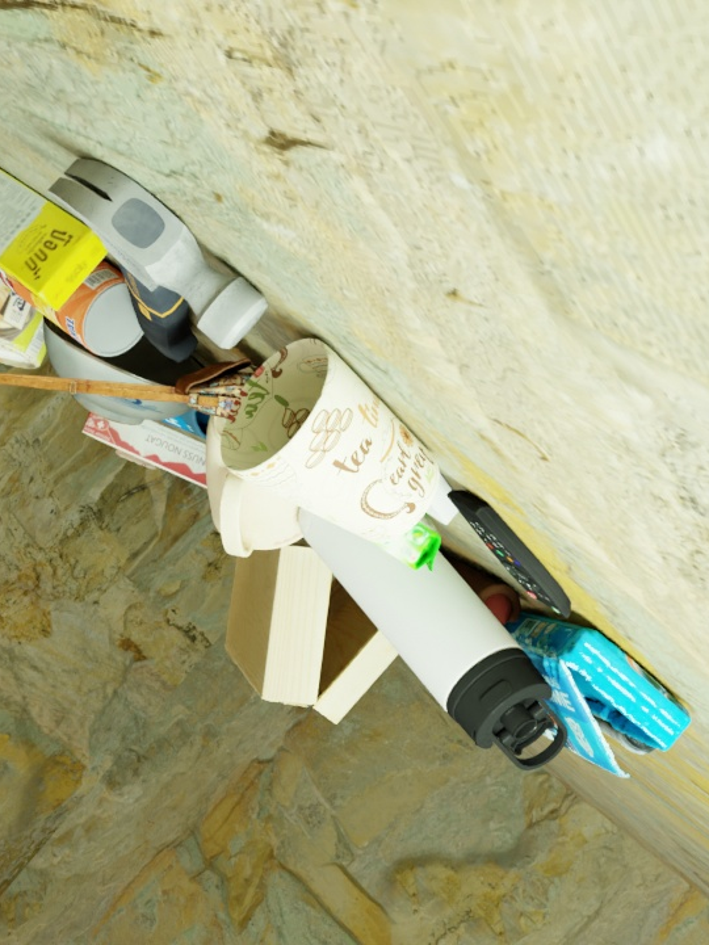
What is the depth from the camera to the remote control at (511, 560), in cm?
70.7
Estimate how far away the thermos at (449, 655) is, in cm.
83.1
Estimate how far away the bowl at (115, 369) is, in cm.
99.4
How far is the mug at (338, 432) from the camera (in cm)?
65.6
